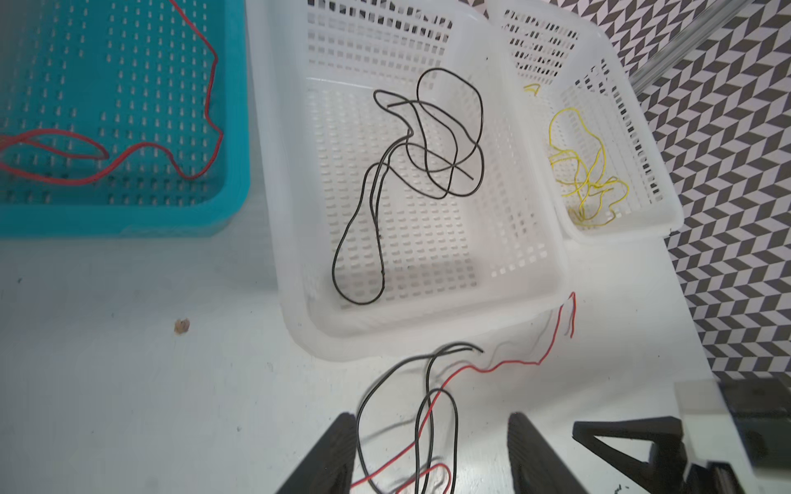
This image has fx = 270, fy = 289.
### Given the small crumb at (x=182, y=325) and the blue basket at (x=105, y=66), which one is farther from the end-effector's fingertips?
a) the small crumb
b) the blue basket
b

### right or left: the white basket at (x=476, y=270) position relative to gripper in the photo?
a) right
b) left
a

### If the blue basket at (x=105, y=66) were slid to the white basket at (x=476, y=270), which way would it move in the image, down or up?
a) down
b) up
a

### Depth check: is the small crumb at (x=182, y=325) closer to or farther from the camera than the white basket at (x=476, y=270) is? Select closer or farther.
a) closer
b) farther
a

